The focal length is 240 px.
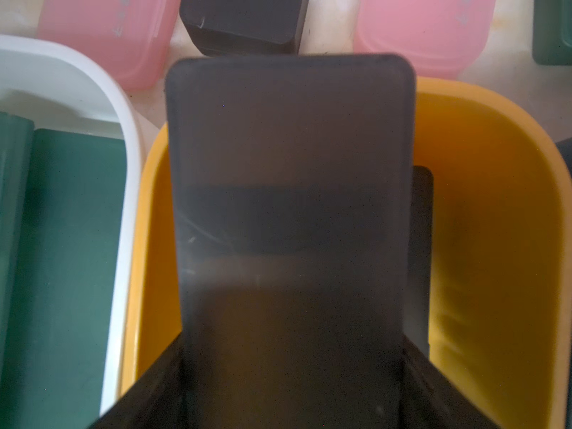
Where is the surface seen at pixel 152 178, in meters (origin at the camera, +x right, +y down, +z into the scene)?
(-0.053, -0.013, 0.095)

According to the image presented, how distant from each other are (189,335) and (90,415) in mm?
115

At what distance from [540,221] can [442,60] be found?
0.100 metres

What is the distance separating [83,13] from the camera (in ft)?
0.559

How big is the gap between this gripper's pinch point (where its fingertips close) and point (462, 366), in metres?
0.094

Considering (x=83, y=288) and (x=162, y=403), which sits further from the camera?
(x=83, y=288)

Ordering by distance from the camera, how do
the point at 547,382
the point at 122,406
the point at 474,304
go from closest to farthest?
the point at 122,406 < the point at 547,382 < the point at 474,304

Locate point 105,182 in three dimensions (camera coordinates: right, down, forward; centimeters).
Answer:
(-10.5, -1.7, 14.0)

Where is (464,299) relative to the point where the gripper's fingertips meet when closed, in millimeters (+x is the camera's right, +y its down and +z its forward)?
(89, -8, 32)

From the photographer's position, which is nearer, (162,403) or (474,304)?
(162,403)

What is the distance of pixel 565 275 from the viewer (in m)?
0.089

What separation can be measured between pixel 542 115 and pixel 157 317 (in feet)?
0.816

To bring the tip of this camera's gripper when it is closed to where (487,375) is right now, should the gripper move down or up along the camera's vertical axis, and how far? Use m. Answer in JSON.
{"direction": "down", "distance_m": 0.019}

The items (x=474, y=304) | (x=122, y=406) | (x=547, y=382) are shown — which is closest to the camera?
(x=122, y=406)

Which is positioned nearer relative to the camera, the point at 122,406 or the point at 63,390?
the point at 122,406

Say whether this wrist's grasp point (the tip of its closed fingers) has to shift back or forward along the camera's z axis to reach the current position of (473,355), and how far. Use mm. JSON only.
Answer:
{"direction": "forward", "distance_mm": 24}

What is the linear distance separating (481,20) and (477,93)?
3.55 inches

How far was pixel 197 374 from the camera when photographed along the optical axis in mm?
78

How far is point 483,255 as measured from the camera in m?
0.118

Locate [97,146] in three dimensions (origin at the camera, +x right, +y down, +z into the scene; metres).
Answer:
(-0.111, -0.038, 0.141)

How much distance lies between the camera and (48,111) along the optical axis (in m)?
0.133

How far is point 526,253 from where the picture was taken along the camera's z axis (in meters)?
0.099

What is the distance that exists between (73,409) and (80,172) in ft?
0.400

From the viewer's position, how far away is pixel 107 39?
16.9 cm

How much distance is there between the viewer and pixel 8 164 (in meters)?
0.123

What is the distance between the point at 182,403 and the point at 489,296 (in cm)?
13.6

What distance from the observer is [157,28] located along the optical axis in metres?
0.166
